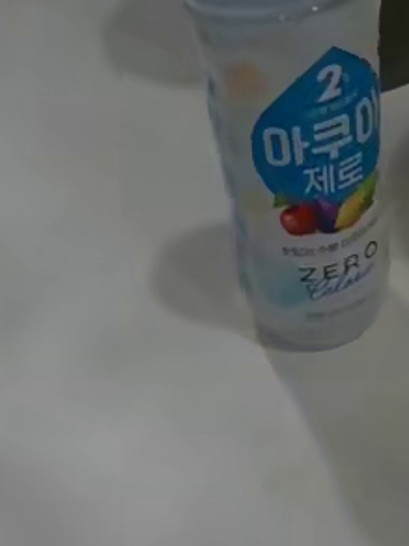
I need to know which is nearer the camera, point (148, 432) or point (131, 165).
point (148, 432)
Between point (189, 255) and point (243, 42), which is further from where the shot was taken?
point (189, 255)
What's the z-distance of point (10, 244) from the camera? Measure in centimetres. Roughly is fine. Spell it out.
thirty-nine centimetres
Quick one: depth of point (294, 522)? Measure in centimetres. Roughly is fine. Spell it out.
twenty-six centimetres
